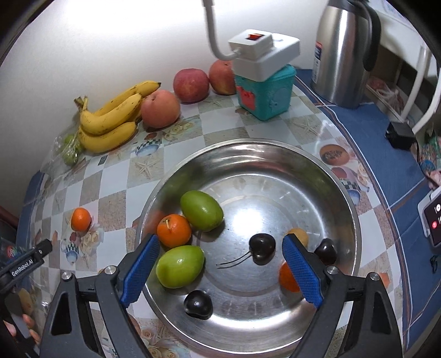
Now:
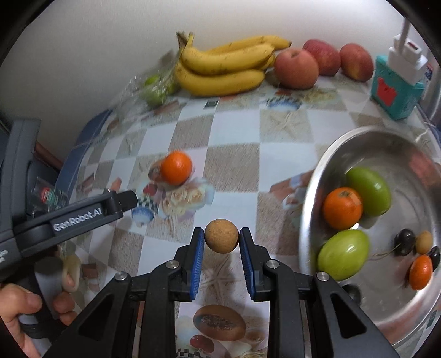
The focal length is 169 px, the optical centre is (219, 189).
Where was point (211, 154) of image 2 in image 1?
[100, 205]
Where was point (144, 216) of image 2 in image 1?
[72, 256]
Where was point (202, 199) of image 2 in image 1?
[98, 239]
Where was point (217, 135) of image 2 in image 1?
[103, 188]
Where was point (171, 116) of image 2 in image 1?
[80, 175]
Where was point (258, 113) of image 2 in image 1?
[129, 163]
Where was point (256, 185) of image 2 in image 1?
[124, 223]
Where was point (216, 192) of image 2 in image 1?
[105, 232]
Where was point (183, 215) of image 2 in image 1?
[91, 252]
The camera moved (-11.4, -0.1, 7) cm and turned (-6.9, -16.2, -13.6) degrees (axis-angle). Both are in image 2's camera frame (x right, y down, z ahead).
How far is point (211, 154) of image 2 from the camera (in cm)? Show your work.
In image 1: (100, 205)
Lens distortion: too large to triangulate
Depth: about 20.8 cm
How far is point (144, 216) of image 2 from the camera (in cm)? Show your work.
In image 1: (72, 256)
Lens distortion: too large to triangulate
Depth: about 20.7 cm
